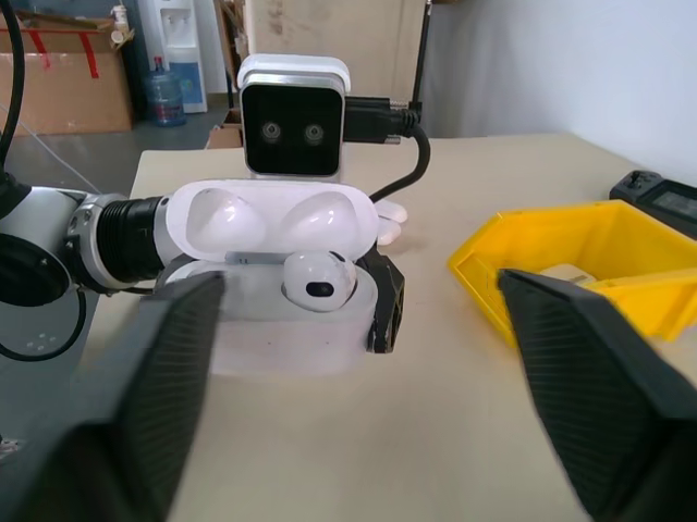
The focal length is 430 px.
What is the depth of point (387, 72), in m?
1.118
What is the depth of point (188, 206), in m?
0.136
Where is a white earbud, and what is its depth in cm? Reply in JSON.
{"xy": [318, 277], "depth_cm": 12.8}
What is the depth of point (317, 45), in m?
1.040
